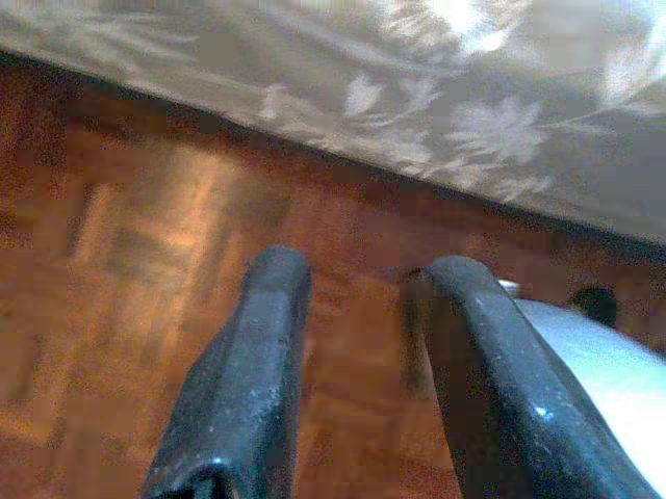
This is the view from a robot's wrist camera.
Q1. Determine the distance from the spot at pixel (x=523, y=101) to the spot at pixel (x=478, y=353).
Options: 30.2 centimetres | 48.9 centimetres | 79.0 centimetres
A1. 30.2 centimetres

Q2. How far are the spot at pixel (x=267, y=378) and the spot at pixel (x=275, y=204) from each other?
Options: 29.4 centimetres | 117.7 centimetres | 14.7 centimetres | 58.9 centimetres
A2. 58.9 centimetres

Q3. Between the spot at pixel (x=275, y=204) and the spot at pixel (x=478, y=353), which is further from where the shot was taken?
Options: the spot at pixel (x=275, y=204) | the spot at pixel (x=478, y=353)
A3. the spot at pixel (x=275, y=204)

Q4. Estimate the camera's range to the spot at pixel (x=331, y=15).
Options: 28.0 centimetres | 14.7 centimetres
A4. 28.0 centimetres

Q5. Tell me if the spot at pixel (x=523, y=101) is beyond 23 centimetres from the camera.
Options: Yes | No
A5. Yes

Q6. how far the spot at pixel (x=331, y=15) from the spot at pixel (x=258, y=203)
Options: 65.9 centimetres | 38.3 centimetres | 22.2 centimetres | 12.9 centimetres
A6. 38.3 centimetres

